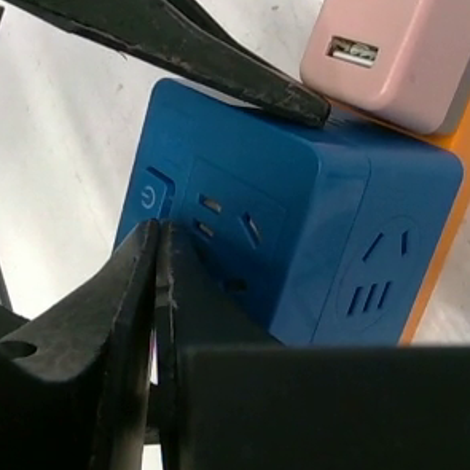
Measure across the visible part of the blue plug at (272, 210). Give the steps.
Actual size ≈ 8.3 cm
Edges: (135, 157), (425, 270)
Size in the image = sqrt((425 - 135)^2 + (270 - 157)^2) = 311 px
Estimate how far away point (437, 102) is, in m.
0.151
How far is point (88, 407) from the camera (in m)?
0.062
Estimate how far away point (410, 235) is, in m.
0.156
